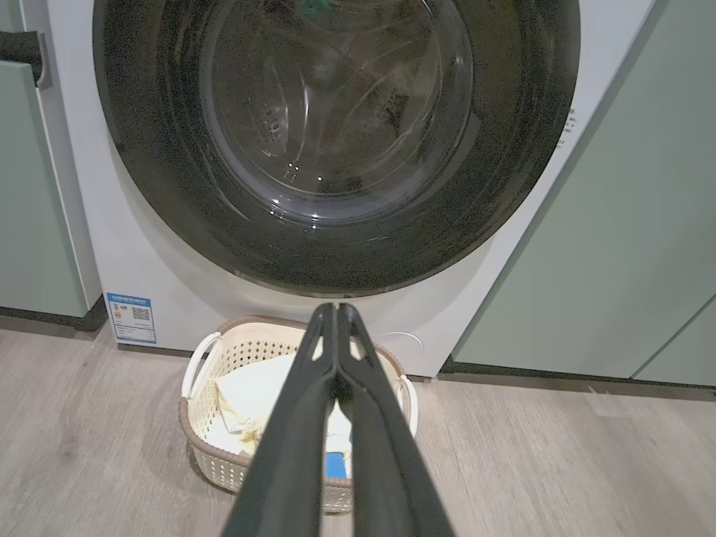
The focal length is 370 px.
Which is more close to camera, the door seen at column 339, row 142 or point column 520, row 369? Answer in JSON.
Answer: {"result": "door seen at column 339, row 142"}
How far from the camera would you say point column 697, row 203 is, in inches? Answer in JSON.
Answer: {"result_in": 20.1}
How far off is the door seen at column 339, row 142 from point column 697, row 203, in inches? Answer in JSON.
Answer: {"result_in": 19.7}
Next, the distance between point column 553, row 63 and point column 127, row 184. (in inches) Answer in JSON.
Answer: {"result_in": 19.1}
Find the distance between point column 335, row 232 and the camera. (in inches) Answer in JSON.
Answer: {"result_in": 18.9}
